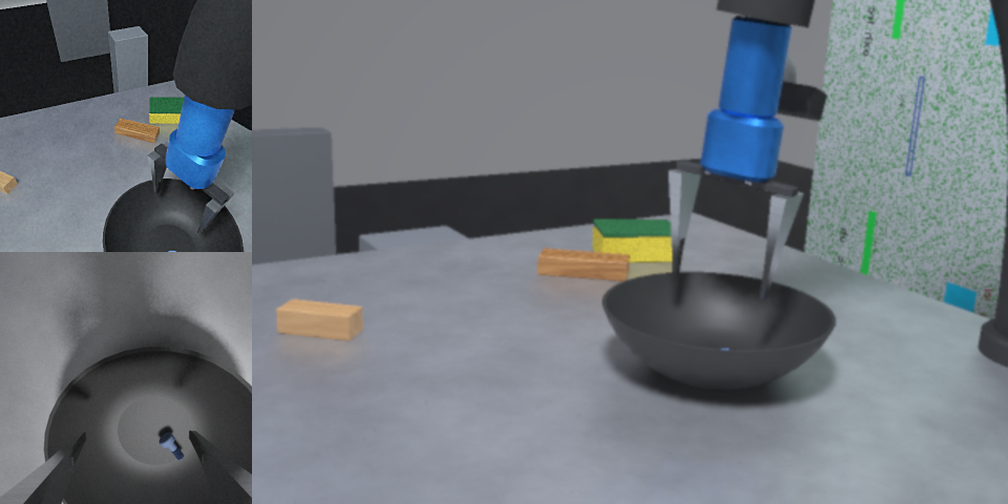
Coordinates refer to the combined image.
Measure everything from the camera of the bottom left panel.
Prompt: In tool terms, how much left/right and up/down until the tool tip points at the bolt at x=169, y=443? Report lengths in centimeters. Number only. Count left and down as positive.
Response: -2.9, +2.9

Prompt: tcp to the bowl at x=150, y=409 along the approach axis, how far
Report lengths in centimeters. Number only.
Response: 5.3

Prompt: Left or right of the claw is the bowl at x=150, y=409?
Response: right

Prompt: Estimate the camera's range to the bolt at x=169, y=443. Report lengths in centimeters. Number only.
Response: 18.7

